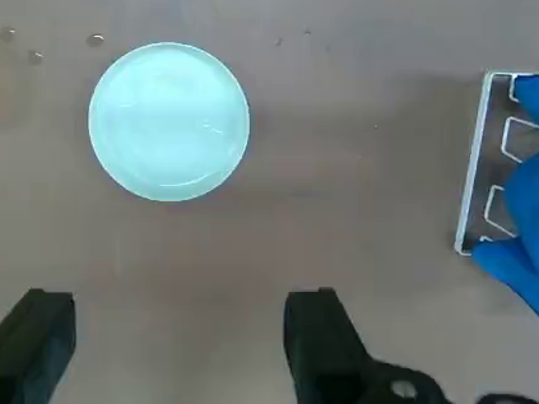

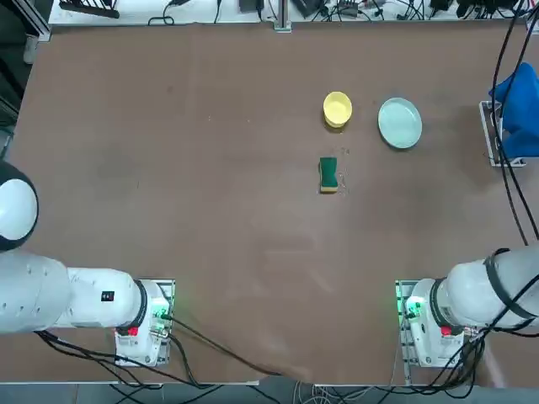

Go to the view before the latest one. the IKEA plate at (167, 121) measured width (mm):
185
